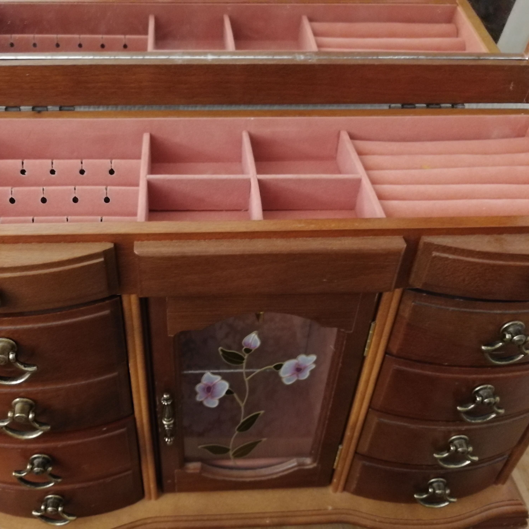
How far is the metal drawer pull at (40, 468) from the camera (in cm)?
31.9
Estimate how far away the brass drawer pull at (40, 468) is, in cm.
31.9
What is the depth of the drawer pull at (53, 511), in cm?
34.7
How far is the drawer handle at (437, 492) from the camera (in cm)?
36.0
